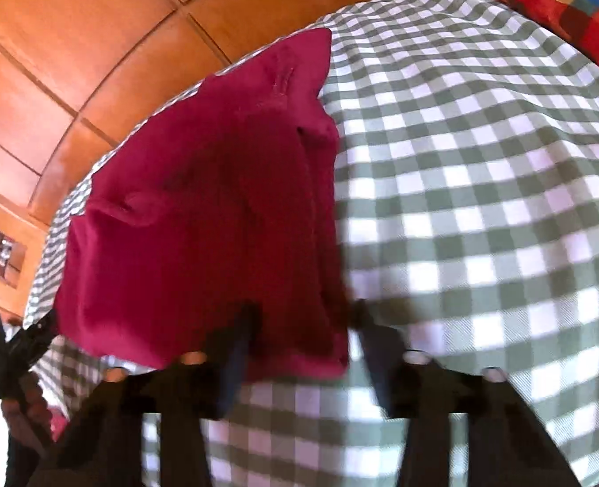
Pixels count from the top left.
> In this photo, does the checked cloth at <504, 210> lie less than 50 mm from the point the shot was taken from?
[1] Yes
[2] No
[2] No
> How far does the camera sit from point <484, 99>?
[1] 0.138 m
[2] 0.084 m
[1] 0.138 m
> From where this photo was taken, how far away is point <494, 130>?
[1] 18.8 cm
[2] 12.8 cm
[2] 12.8 cm
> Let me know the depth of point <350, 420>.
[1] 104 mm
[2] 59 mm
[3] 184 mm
[1] 104 mm
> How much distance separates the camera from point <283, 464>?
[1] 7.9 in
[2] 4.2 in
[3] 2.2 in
[2] 4.2 in
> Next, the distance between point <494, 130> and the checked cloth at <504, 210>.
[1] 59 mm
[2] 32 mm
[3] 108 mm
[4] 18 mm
[1] 59 mm
